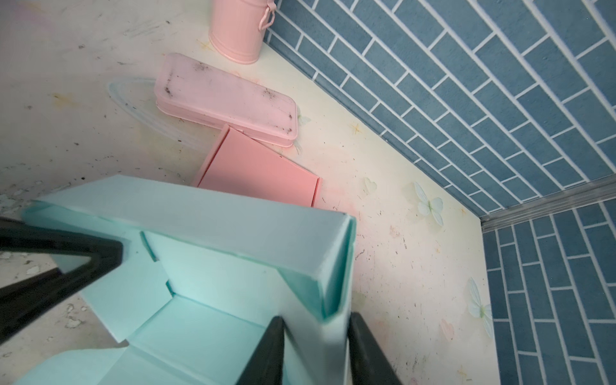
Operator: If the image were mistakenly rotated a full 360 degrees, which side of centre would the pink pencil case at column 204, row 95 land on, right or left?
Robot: Left
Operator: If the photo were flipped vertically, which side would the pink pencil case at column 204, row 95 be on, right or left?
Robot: Left
